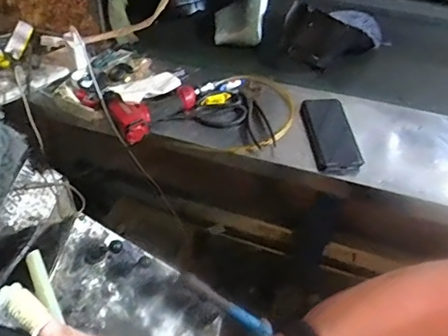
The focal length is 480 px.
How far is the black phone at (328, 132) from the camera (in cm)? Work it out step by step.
Edges: (315, 99), (344, 174)
Actual span across the view: about 16.8 cm
Apparent span = sqrt((344 - 315)^2 + (174 - 99)^2) = 80 px
Depth = focal length * actual span / apparent span = 480 * 16.8 / 80 = 100.8 cm
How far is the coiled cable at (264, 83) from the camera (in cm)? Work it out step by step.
Edges: (252, 74), (252, 153)
Actual span across the view: about 17.3 cm
Apparent span = 153 - 74 = 79 px
Depth = focal length * actual span / apparent span = 480 * 17.3 / 79 = 105.1 cm
